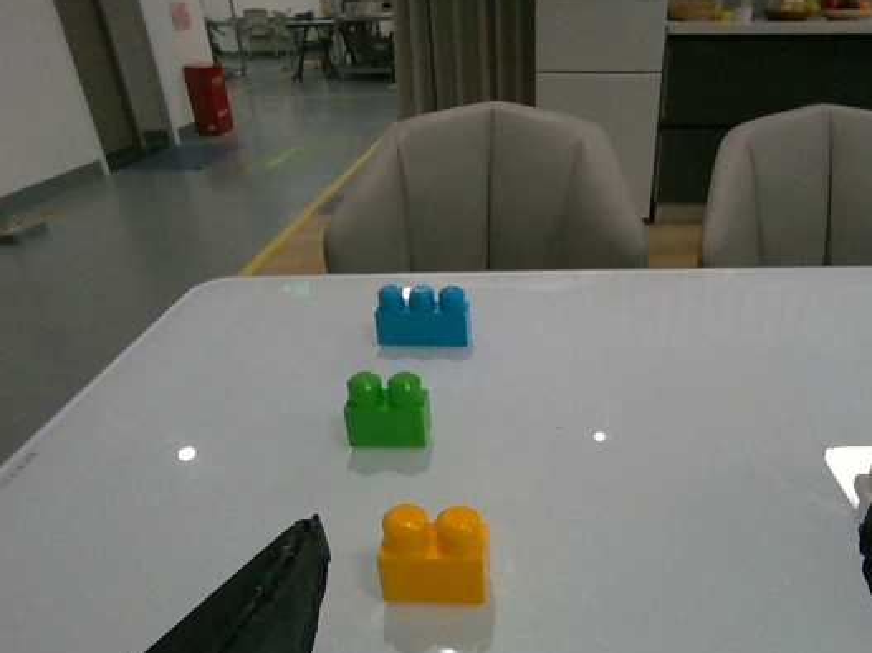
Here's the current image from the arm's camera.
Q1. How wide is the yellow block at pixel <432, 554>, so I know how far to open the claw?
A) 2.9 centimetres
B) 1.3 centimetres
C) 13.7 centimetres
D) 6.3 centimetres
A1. D)

